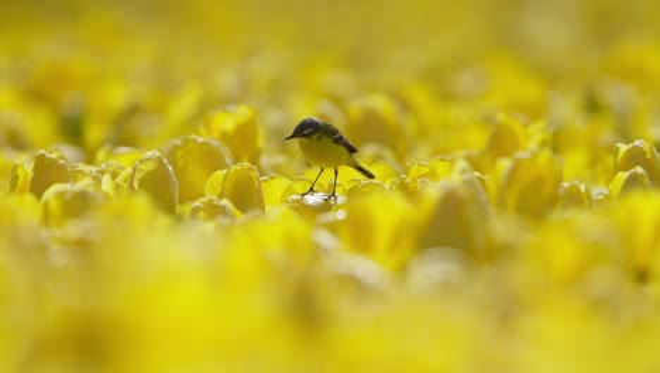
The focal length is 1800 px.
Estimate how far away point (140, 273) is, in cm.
142.5
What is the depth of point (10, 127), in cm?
256.9
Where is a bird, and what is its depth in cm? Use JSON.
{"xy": [326, 149], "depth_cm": 213.8}
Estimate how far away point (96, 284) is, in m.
1.420
